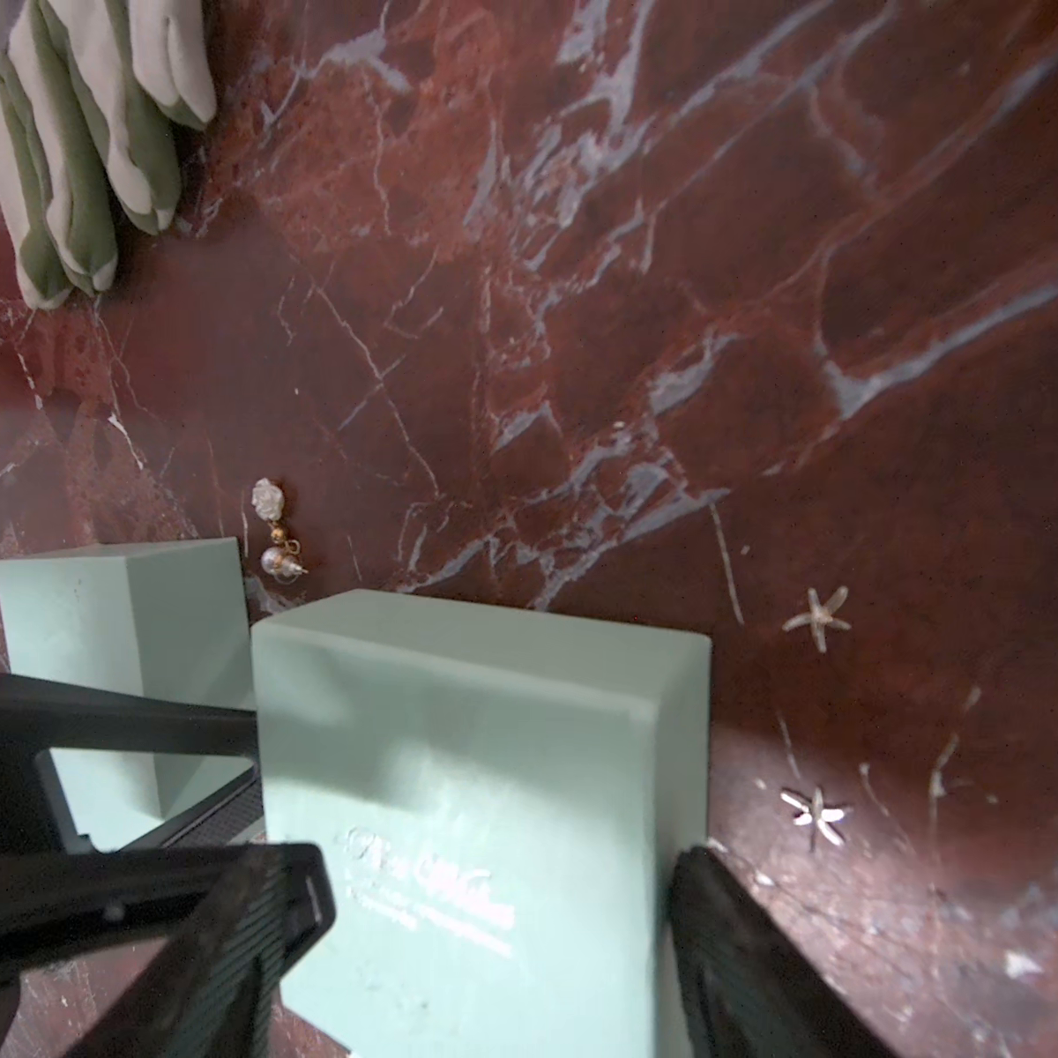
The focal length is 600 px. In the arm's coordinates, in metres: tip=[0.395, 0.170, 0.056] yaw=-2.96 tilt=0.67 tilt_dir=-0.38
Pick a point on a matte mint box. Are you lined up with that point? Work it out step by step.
Matte mint box: pixel (466, 732)
Going straight down, the gripper lands at: (502, 842)
Gap right in the picture ≈ -0.007 m
Gap up in the picture ≈ 0.017 m
Picture right, in the arm's axes = (cos(yaw), sin(yaw)) = (cos(-2.96), sin(-2.96)) = (-0.984, -0.181)
Picture up, in the arm's axes = (-sin(yaw), cos(yaw)) = (0.181, -0.984)
Move = gap right × picture right + gap up × picture up = -0.007 × (-0.984, -0.181) + 0.017 × (0.181, -0.984) = (0.010, -0.015) m
New position = tip + move = (0.395, 0.170) + (0.010, -0.015) = (0.405, 0.155) m
Distance to move = √(0.010² + (-0.015)²) = 0.018 m
Lined up (within 0.02 m)? 0.018 < 0.02, so yes
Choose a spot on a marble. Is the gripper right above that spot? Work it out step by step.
Marble: pixel (924, 276)
Going straight down, the gripper lands at: (502, 842)
Gap right in the picture ≈ 0.053 m
Gap up in the picture ≈ 0.087 m
Picture right, in the arm's axes = (cos(yaw), sin(yaw)) = (cos(-2.96), sin(-2.96)) = (-0.984, -0.181)
Picture up, in the arm's axes = (-sin(yaw), cos(yaw)) = (0.181, -0.984)
Move = gap right × picture right + gap up × picture up = 0.053 × (-0.984, -0.181) + 0.087 × (0.181, -0.984) = (-0.036, -0.095) m
New position = tip + move = (0.395, 0.170) + (-0.036, -0.095) = (0.359, 0.075) m
Distance to move = √((-0.036)² + (-0.095)²) = 0.102 m
Lined up (within 0.02 m)? 0.102 ≥ 0.02, so no
